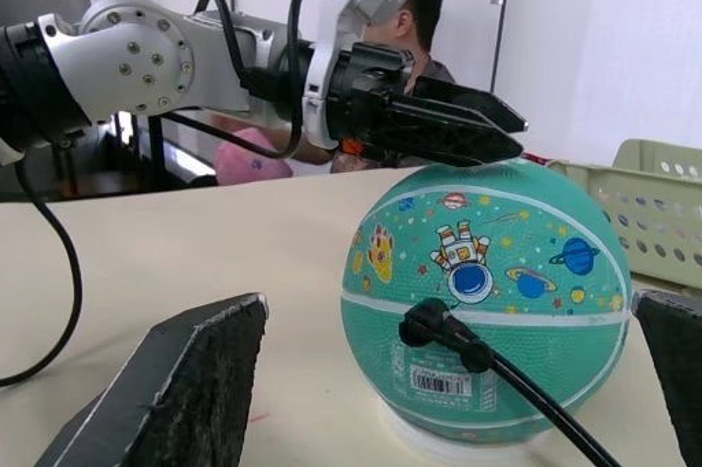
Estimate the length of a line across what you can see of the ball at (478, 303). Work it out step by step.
True size ≈ 15.9 cm
Endpoints: (342, 314), (630, 291)
Size in pixels = √((630 - 342)² + (314 - 291)²) = 289 px
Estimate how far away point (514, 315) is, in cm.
26.3
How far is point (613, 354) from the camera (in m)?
0.282
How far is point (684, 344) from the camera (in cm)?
8.5
